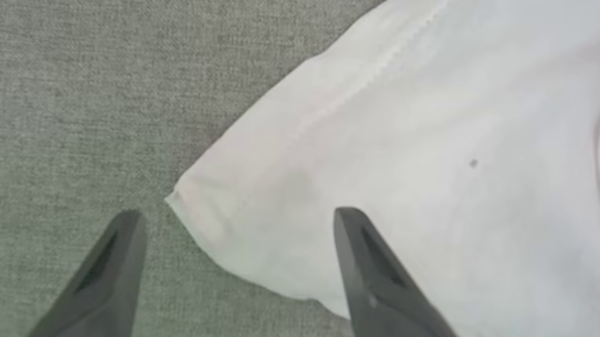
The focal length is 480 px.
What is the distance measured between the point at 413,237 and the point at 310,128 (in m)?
0.04

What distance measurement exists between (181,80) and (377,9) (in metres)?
0.06

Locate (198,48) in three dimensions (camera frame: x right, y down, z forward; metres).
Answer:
(-0.027, -0.033, 0.127)

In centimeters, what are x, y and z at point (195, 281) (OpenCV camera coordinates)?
(-2.8, 3.0, 12.9)

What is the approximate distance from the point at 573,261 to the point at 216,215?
0.09 m

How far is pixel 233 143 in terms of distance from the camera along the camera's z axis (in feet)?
0.42

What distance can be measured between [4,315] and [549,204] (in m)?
0.14

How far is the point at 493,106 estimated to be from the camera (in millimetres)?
127

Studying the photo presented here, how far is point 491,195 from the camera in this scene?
127mm

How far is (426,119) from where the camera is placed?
0.413ft

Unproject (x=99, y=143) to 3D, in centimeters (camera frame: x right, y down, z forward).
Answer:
(-5.4, -0.7, 12.3)

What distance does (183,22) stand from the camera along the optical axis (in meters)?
0.13

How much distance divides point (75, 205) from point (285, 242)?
5.7cm

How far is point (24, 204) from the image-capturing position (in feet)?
0.40

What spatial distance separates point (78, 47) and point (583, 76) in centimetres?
13.3

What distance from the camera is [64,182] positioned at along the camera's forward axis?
123 mm

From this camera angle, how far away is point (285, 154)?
0.404 feet

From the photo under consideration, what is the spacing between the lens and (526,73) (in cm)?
12.7
